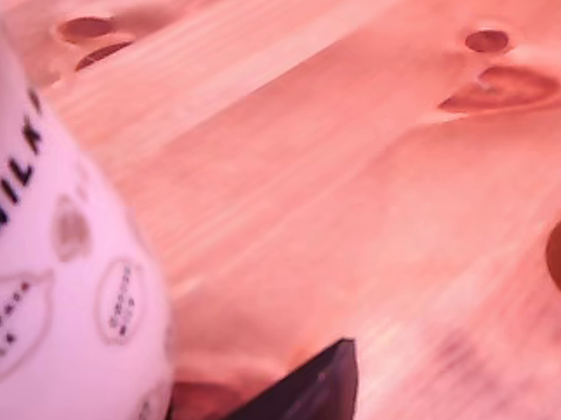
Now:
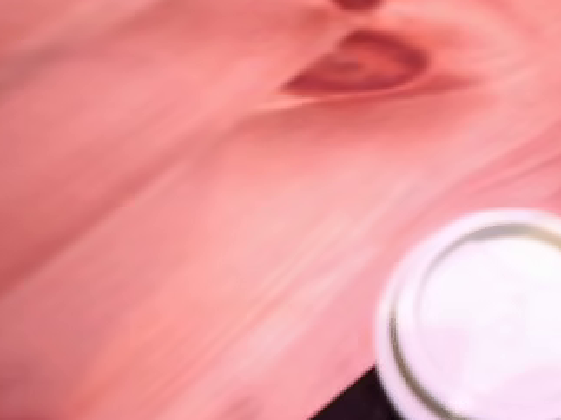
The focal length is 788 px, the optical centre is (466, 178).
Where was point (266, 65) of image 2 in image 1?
[420, 92]
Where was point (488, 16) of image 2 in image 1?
out of view
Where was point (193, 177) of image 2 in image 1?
[373, 173]
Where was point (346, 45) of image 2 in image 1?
[486, 76]
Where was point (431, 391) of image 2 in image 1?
moved
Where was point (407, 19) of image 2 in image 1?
[534, 57]
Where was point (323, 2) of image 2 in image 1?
[460, 49]
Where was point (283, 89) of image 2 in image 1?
[440, 107]
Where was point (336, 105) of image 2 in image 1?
[487, 117]
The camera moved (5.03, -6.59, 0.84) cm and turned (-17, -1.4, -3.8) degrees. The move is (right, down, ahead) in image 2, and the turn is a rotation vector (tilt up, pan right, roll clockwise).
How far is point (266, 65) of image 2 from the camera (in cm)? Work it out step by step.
Match in image 1: (420, 92)
Lens distortion: small
Without the rotation = (420, 92) rotated by (17, 1.4, 3.8) degrees = (451, -162)
Shift in y = -162 - 65 = -227 px
Pixels from centre = -162 - 178 = -340 px
Depth = (focal length * move down - pixels from centre * move ahead) / shift = (788 * (-6.59) - (-340) * 0.84) / (-227) = (-5192.92 - (-285.6)) / (-227) = -4907.32 / (-227) = 21.6 cm
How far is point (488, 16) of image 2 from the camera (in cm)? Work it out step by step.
Match in image 1: out of view, so can't triangulate
Estimated depth: about 22.9 cm
